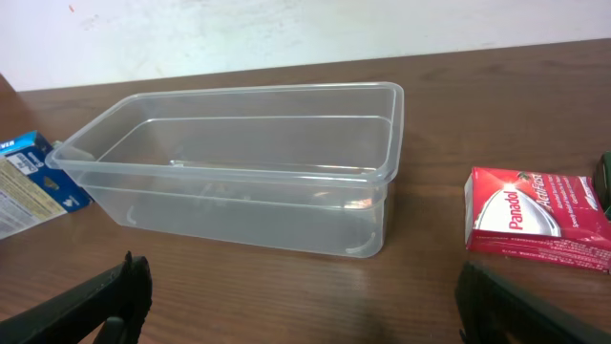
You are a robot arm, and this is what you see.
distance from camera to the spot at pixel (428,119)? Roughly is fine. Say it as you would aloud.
thirty-eight centimetres
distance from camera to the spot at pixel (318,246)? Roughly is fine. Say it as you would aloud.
twenty-five centimetres
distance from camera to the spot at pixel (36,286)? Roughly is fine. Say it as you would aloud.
thirty centimetres
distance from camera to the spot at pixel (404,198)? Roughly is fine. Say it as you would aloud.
thirty centimetres
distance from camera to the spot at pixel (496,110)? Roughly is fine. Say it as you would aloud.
thirty-seven centimetres
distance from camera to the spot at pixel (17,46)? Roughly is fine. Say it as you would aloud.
seventy-three centimetres
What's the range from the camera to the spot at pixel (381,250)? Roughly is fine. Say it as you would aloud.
twenty-six centimetres
